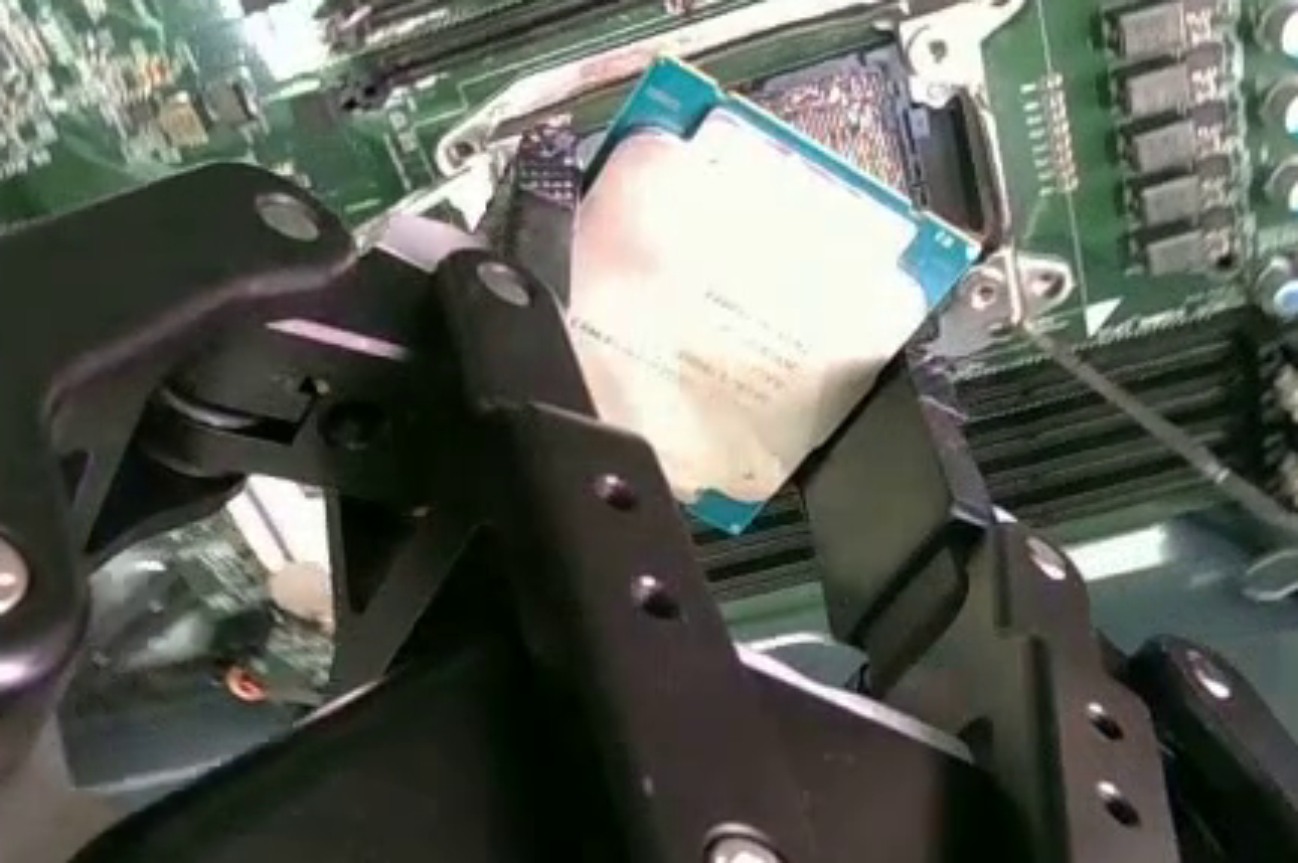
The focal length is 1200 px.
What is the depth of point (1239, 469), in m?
0.239
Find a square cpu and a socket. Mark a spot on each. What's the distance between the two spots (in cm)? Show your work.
Square cpu: pixel (750, 282), depth ≈ 14.0 cm
Socket: pixel (873, 101), depth ≈ 20.1 cm
Difference across the image ≈ 4.5 cm
Depth difference = 20.1 - 14.0 = 6.1 cm
Total distance = √(difference across the image² + depth difference²) = √(4.5² + 6.1²) = 7.6 cm
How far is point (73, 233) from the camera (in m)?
0.088
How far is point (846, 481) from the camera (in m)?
0.148
